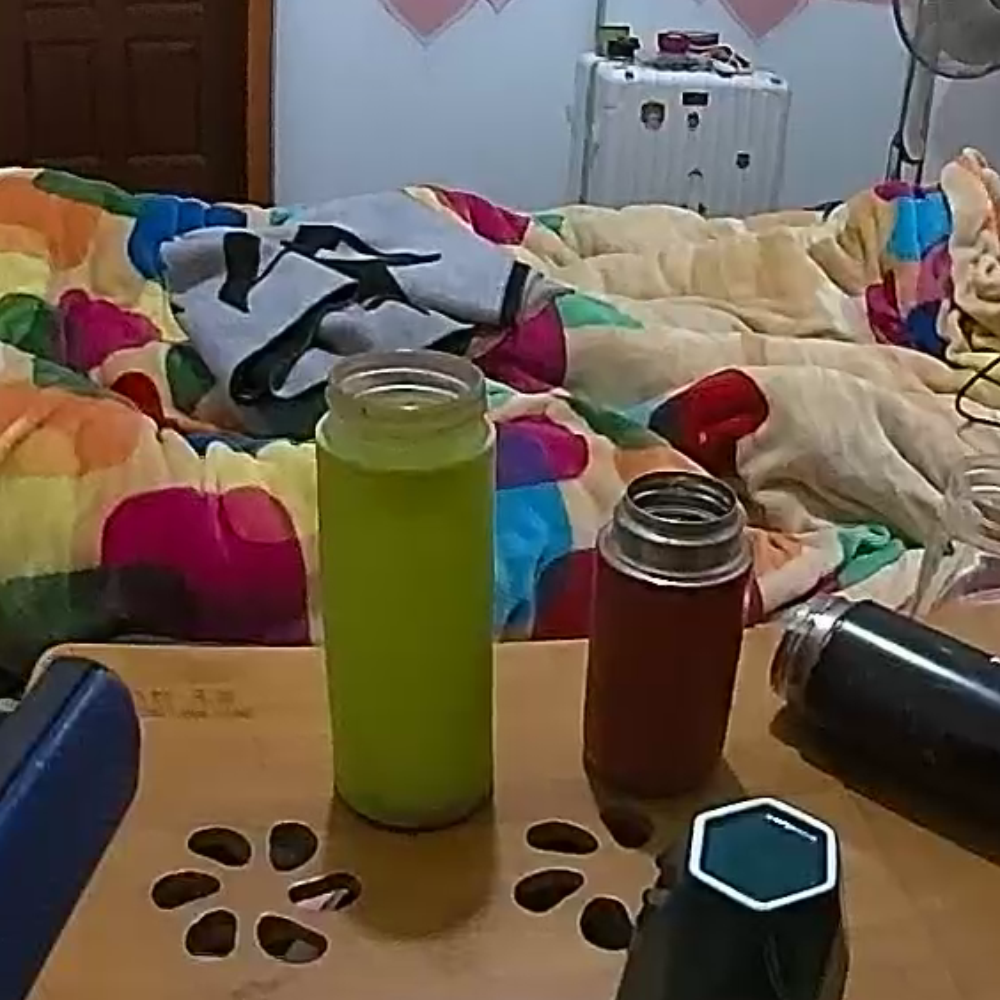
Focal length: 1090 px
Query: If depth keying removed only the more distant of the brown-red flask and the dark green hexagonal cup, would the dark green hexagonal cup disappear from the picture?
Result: no
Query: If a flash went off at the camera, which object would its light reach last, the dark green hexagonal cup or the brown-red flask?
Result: the brown-red flask
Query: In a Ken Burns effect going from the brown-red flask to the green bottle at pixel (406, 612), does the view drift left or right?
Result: left
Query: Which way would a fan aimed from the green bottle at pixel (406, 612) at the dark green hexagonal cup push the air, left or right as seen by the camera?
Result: right
